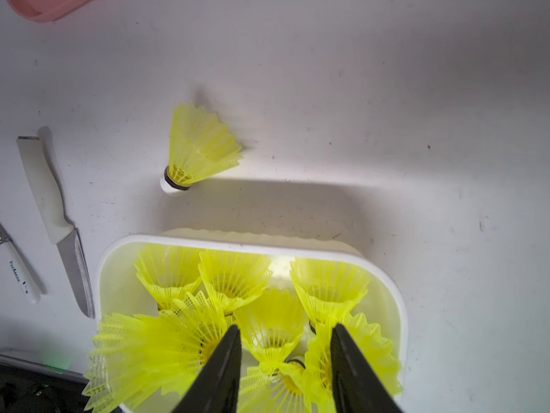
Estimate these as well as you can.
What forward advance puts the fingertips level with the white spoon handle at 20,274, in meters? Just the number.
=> 0.145
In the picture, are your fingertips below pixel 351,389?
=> no
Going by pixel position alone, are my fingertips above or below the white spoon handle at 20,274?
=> below
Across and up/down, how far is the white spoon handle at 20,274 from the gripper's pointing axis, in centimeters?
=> left by 30.9; down by 10.1
